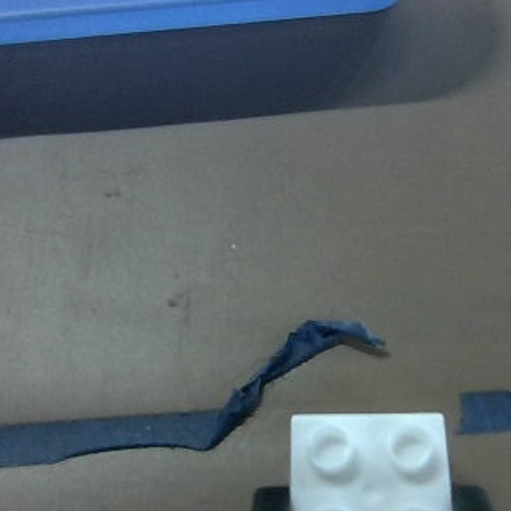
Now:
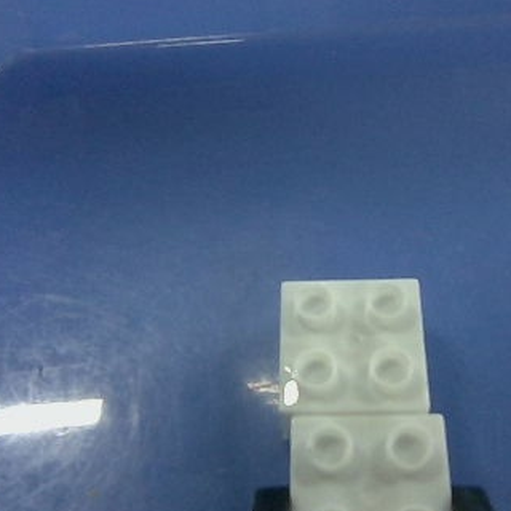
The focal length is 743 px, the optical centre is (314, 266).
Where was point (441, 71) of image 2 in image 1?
out of view
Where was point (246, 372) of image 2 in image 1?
out of view
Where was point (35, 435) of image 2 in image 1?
out of view
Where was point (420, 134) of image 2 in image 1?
out of view
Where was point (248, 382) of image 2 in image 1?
out of view
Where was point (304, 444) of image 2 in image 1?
moved
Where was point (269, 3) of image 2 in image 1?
out of view
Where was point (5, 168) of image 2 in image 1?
out of view
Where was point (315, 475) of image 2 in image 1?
moved
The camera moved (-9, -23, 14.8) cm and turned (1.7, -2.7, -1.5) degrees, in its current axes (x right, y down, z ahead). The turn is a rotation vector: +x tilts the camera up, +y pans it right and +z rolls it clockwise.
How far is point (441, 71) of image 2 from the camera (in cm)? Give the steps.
Same point in image 1: out of view, so can't triangulate
Estimated depth ≈ 23.6 cm
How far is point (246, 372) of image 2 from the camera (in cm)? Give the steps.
Same point in image 1: out of view, so can't triangulate
Estimated depth ≈ 18.3 cm
